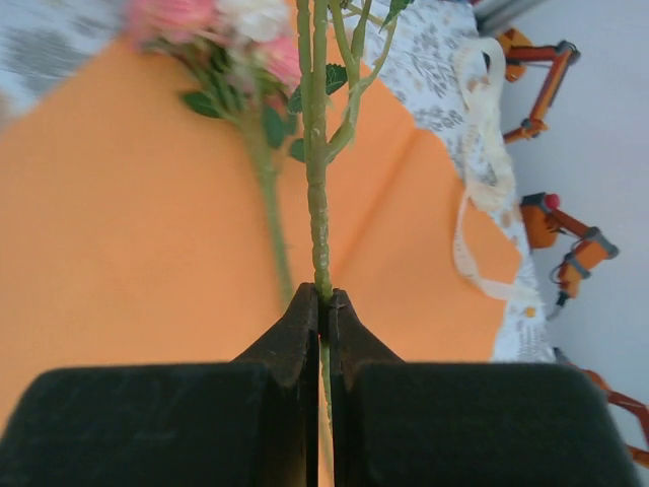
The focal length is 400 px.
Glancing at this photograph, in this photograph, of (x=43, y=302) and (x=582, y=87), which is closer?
(x=43, y=302)

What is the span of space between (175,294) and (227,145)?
0.140 metres

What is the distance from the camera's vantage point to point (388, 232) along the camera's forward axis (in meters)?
0.459

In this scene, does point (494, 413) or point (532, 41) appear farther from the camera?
point (532, 41)

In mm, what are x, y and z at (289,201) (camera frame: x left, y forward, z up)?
(30, 390, 42)

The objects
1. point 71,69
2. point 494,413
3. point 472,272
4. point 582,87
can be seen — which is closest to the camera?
point 494,413

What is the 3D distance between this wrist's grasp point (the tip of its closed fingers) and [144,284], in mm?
215

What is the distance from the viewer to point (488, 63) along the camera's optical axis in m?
0.617

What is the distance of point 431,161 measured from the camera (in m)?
0.508

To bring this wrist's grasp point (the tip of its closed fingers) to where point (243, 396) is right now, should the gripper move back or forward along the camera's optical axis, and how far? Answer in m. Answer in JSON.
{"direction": "back", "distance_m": 0.116}

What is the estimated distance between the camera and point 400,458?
0.096ft

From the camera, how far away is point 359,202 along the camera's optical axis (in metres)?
0.439

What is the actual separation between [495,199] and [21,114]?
558 mm

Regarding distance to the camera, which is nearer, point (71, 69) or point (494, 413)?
point (494, 413)

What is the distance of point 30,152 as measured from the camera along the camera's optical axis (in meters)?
0.280

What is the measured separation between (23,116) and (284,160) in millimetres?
208

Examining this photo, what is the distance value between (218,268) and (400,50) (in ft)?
1.194

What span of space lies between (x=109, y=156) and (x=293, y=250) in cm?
17.7

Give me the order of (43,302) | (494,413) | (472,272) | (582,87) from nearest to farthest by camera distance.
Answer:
1. (494,413)
2. (43,302)
3. (472,272)
4. (582,87)

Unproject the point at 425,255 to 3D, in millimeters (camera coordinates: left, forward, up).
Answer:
(-129, 489, -13)

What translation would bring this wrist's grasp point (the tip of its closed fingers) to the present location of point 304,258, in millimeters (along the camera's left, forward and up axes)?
(17, 245, 5)

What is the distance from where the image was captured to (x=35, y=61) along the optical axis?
288 mm

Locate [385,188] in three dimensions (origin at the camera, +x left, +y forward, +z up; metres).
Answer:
(-0.076, 0.463, 0.065)

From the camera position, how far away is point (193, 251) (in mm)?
336

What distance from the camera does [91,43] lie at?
309mm

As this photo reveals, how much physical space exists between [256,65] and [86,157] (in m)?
0.154

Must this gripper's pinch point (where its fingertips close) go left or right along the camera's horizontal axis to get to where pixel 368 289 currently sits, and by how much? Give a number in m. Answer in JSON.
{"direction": "right", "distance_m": 0.051}
